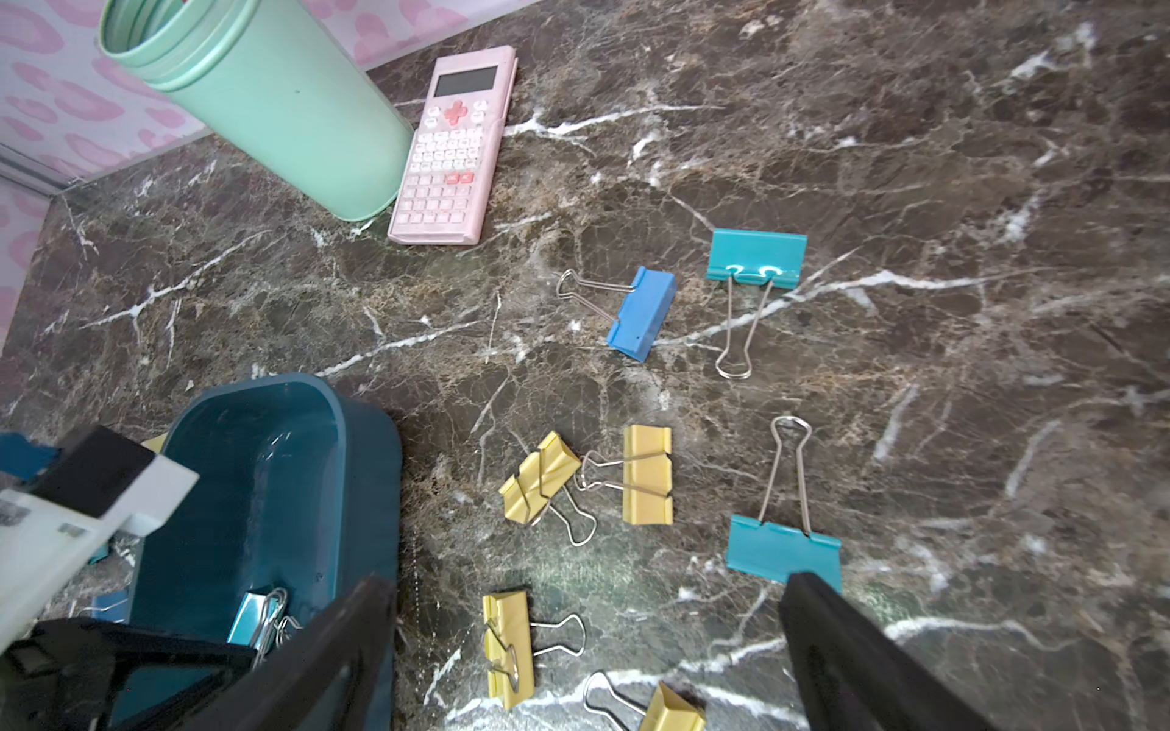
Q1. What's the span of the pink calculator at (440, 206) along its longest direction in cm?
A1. 16.3 centimetres

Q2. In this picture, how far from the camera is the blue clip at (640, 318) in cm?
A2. 24.9 centimetres

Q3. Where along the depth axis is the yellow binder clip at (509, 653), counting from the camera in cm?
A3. 22.7 centimetres

